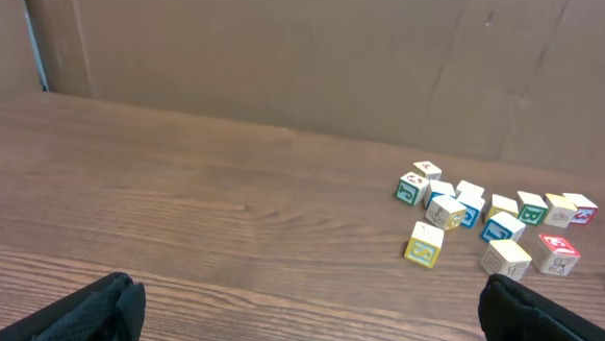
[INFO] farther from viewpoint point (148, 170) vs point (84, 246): point (148, 170)
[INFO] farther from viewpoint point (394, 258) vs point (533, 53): point (533, 53)
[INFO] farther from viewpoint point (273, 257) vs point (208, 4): point (208, 4)
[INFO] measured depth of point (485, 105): 56.9 cm
